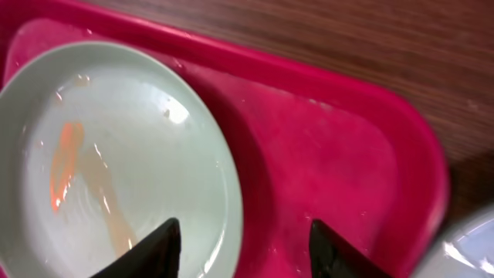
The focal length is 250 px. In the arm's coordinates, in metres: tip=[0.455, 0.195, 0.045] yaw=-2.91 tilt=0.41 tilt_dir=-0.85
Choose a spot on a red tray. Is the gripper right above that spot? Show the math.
Red tray: at (336, 151)
Spot straight below the gripper: (262, 193)
Gap right in the picture ≈ 0.040 m
Gap up in the picture ≈ 0.026 m
Picture right, in the arm's axes = (cos(yaw), sin(yaw)) = (cos(-2.91), sin(-2.91)) = (-0.973, -0.230)
Picture up, in the arm's axes = (-sin(yaw), cos(yaw)) = (0.230, -0.973)
Move = gap right * picture right + gap up * picture up = 0.040 * (-0.973, -0.230) + 0.026 * (0.230, -0.973) = (-0.033, -0.034) m
Goal = tip + move = (0.455, 0.195) + (-0.033, -0.034) = (0.422, 0.161) m
Length of the move = sqrt((-0.033)^2 + (-0.034)^2) = 0.047 m
Lined up (within 0.02 m)? 0.047 >= 0.02, so no
